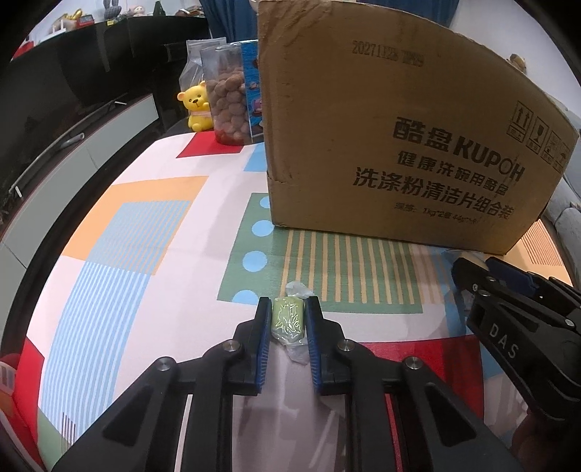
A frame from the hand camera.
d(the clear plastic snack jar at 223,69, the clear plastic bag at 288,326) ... 10.5 inches.
